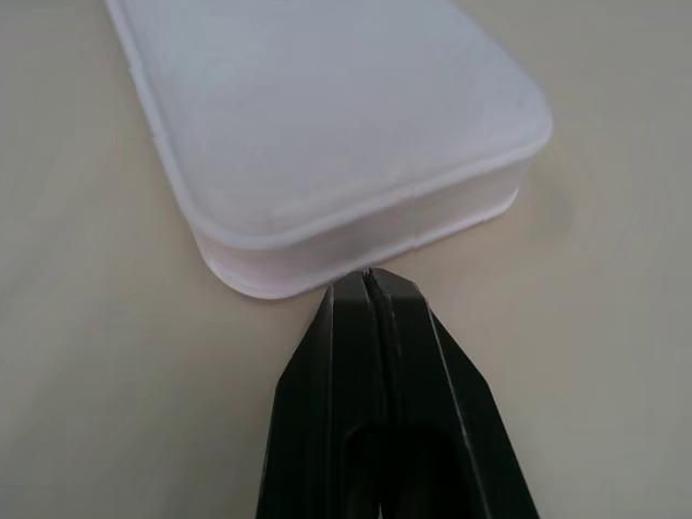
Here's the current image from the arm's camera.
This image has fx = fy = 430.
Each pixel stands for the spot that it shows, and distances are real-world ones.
The direct distance between the spot at <174, 151> and the spot at <153, 53> works out to 38 mm.
Seen from the camera, the spot at <153, 53> lies at a depth of 113 mm.
Between the spot at <417, 263> and the spot at <205, 187>, the one more in the foreground is the spot at <205, 187>.
The actual distance between the spot at <417, 263> and the spot at <578, 208> is close to 50 mm.
